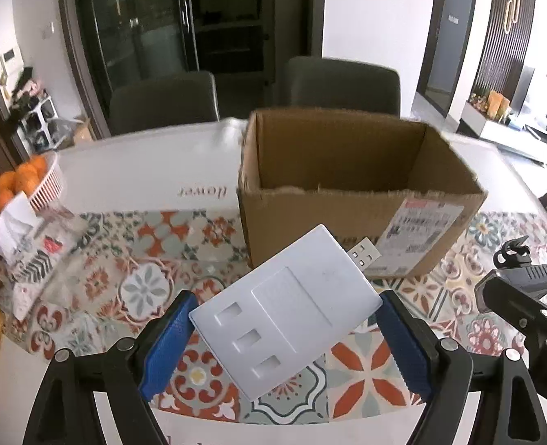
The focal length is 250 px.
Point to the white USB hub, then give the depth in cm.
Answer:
(283, 314), 10.1 cm

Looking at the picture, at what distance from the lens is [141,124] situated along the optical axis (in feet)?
2.045

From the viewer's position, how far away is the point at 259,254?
0.244 meters

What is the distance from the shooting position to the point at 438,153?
256mm

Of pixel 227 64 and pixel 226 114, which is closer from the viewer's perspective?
pixel 226 114

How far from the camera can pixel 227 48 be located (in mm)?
2537

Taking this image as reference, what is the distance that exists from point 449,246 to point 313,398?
22.8 centimetres

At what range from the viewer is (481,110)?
163.6 centimetres

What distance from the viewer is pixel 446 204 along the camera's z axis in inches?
7.26

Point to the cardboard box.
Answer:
[354,193]

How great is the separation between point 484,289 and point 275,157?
0.921ft

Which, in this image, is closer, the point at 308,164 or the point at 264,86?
the point at 308,164

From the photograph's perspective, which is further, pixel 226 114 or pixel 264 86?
pixel 226 114

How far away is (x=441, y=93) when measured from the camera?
2642 millimetres

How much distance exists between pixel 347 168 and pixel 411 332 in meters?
0.290

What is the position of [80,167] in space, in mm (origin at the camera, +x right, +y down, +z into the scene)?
(-515, -146, 512)

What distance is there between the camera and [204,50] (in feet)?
8.294

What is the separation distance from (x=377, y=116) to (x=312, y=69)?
0.490 metres

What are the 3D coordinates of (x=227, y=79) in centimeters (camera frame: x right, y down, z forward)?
(-61.8, -185.7, 285.8)
